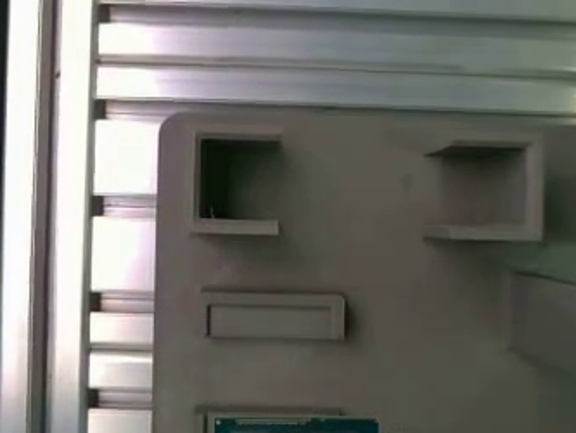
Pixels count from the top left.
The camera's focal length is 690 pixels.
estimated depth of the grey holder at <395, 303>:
28cm
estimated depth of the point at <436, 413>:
28cm
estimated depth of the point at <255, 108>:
29cm
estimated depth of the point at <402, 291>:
28cm
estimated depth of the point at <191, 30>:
28cm
